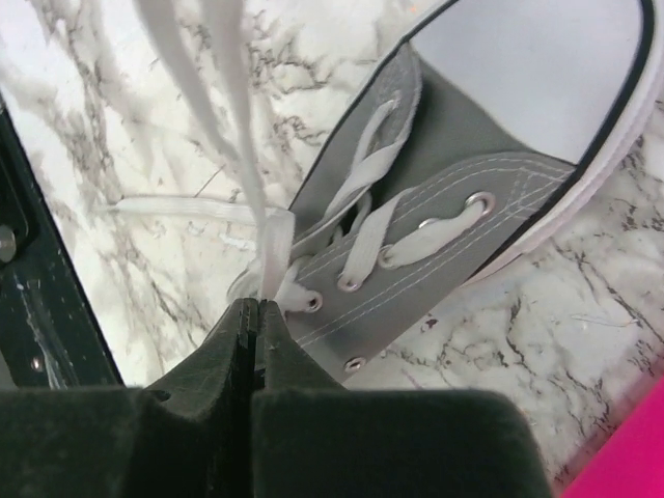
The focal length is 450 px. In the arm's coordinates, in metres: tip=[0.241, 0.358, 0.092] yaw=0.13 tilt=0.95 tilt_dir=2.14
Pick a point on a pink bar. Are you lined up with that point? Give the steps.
Pink bar: at (653, 462)
Spot straight below the gripper: (349, 284)
Offset right in the image ≈ 0.113 m
Offset up in the image ≈ -0.052 m
Image right, in the arm's axes = (cos(yaw), sin(yaw)) = (cos(0.13), sin(0.13)) = (0.992, 0.130)
Image up, in the arm's axes = (-sin(yaw), cos(yaw)) = (-0.130, 0.992)
Move = offset right × image right + offset up × image up = 0.113 × (0.992, 0.130) + (-0.052) × (-0.130, 0.992) = (0.119, -0.037) m
Target = tip + move = (0.241, 0.358) + (0.119, -0.037) = (0.360, 0.321) m
Distance to move = √(0.119² + (-0.037)²) = 0.125 m
Lined up (within 0.02 m)? 0.125 ≥ 0.02, so no
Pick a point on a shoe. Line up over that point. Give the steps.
Shoe: at (488, 129)
Spot straight below the gripper: (349, 284)
Offset right in the image ≈ 0.066 m
Offset up in the image ≈ 0.057 m
Image right, in the arm's axes = (cos(yaw), sin(yaw)) = (cos(0.13), sin(0.13)) = (0.992, 0.130)
Image up, in the arm's axes = (-sin(yaw), cos(yaw)) = (-0.130, 0.992)
Move = offset right × image right + offset up × image up = 0.066 × (0.992, 0.130) + 0.057 × (-0.130, 0.992) = (0.058, 0.065) m
Target = tip + move = (0.241, 0.358) + (0.058, 0.065) = (0.299, 0.423) m
Distance to move = √(0.058² + 0.065²) = 0.087 m
Lined up already (within 0.02 m)? 0.087 ≥ 0.02, so no
